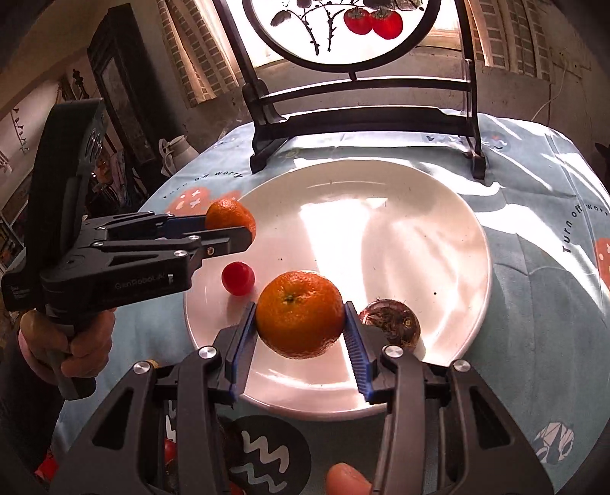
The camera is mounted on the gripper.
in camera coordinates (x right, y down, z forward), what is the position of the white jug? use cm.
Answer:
[-53.7, -40.6, 84.3]
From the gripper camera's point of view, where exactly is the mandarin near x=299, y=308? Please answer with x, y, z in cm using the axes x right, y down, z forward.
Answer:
[-0.1, 2.6, 9.8]
